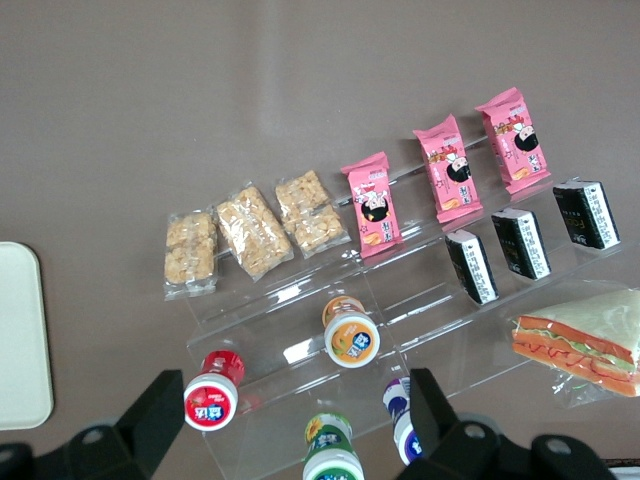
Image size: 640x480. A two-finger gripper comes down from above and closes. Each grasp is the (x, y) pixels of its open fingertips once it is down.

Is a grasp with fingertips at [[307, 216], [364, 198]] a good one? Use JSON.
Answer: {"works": false, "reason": "finger_hits_object"}

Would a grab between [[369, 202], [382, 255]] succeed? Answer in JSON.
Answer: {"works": false, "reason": "too_narrow"}

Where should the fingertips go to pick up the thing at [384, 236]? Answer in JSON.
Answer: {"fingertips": [[345, 218], [397, 207]]}

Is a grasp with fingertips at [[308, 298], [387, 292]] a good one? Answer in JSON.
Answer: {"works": false, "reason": "slips"}

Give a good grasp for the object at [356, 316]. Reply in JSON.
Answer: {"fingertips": [[316, 342], [382, 320]]}

